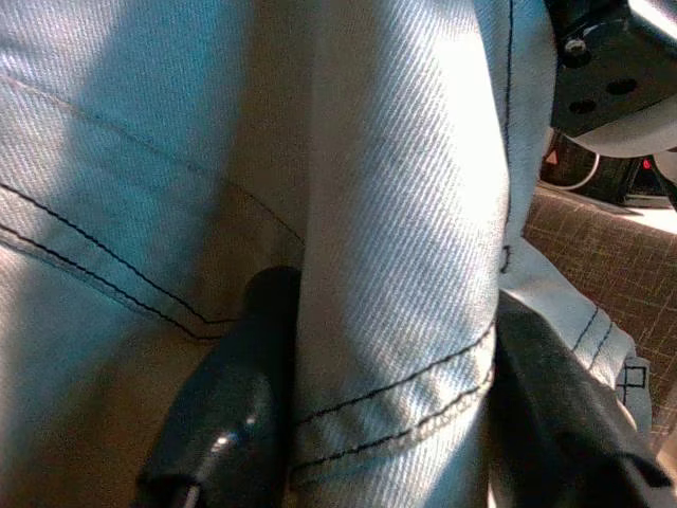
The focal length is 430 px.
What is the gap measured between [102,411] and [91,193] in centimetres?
4.2

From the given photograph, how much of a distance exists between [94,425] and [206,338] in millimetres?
26

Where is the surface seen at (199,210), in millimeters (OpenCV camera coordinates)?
(-31, -9, 91)

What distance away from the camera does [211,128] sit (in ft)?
0.293

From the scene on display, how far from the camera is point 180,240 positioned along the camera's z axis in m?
0.090

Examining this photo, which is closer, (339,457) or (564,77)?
(339,457)

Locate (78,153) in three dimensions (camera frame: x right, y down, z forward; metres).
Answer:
(-0.048, -0.018, 0.078)

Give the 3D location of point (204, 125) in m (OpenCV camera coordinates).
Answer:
(-0.029, -0.026, 0.089)

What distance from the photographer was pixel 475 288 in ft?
0.199

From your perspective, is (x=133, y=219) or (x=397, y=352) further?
(x=133, y=219)

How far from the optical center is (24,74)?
0.074 meters

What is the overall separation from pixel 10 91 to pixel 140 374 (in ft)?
0.184

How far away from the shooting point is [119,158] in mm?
83

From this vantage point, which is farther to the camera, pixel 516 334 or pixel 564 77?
pixel 564 77

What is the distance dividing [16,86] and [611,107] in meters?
0.130

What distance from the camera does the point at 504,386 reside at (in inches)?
2.47

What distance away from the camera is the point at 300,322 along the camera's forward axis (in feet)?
0.218

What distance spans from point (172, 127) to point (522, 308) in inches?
2.93

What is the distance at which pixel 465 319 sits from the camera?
2.37 inches

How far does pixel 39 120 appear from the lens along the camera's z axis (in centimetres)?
7.4
